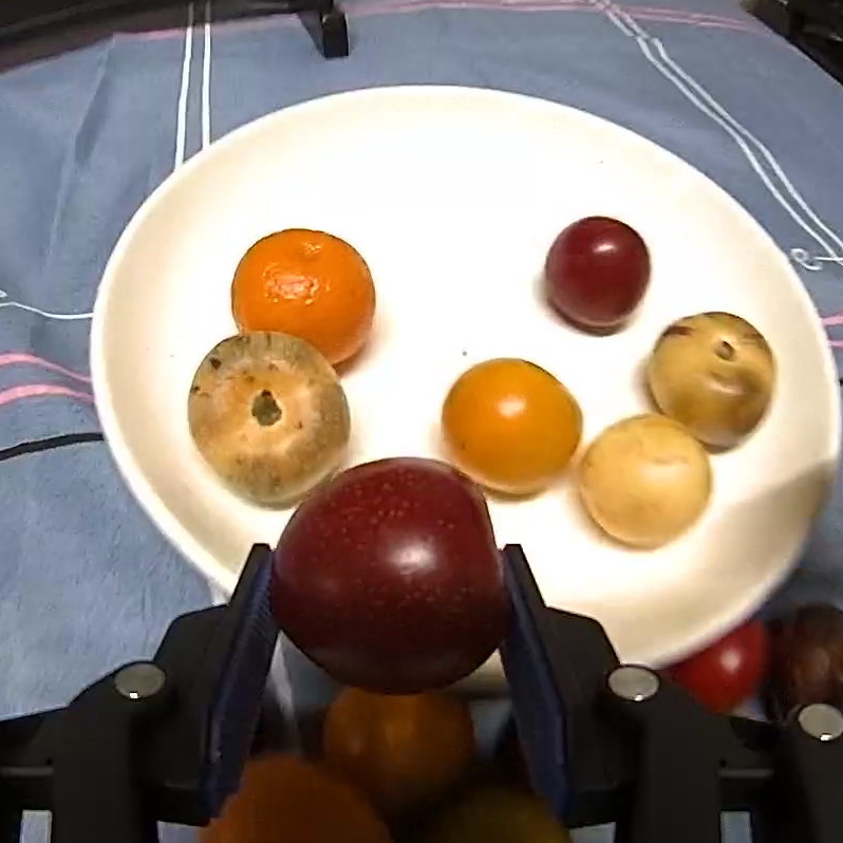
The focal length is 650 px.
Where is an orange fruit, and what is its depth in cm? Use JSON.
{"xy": [512, 423], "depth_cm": 16.7}
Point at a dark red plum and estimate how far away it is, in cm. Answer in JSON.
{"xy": [391, 573], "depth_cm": 9.4}
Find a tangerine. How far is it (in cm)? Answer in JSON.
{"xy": [303, 294], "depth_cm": 18.7}
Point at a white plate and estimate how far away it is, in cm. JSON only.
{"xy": [446, 155], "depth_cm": 27.5}
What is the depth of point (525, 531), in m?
0.183
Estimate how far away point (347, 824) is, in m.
0.109
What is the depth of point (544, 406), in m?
0.169
